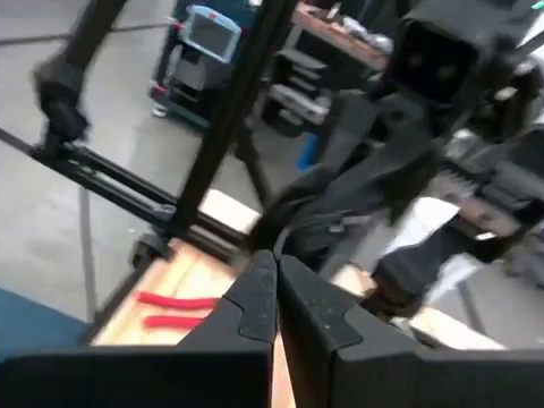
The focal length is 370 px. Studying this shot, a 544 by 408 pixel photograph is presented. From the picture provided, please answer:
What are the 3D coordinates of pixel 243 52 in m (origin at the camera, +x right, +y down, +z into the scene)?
(-0.036, -0.185, 0.446)

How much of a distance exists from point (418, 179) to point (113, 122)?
225.4 cm

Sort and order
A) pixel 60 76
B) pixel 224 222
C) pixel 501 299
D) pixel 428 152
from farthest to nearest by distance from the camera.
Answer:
pixel 501 299, pixel 224 222, pixel 60 76, pixel 428 152

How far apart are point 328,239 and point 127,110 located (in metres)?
2.464

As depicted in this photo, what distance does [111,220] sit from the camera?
1581mm

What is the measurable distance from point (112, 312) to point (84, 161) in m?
0.292

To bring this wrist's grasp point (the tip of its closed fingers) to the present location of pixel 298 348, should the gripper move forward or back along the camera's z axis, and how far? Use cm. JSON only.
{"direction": "back", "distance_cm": 3.0}

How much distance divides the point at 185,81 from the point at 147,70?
747mm

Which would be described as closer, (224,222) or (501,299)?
(224,222)

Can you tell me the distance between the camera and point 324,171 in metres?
0.187

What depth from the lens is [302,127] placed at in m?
0.262

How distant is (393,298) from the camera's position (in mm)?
572

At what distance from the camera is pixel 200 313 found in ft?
1.659

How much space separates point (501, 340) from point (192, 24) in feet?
8.689

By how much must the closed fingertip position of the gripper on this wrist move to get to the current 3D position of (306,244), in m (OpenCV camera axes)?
(0.013, -0.002, 0.045)

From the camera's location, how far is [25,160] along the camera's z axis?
5.291 feet

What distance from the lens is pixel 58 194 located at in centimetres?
155.1

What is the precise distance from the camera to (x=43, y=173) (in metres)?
1.600

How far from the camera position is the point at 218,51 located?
7.009 ft

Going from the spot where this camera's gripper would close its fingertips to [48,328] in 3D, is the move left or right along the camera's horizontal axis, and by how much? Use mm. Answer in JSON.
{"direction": "left", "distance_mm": 310}

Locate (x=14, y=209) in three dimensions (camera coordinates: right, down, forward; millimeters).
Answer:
(-1037, 20, 1385)

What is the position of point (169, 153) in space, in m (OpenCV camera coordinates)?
(-0.624, -0.306, 2.182)

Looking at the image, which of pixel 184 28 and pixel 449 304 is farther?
pixel 449 304

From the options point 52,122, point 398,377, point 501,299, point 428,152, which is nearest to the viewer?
point 398,377

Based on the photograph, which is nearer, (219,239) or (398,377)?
(398,377)

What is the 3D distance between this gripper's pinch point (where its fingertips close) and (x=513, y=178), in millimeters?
158

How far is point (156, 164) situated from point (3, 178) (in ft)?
2.475
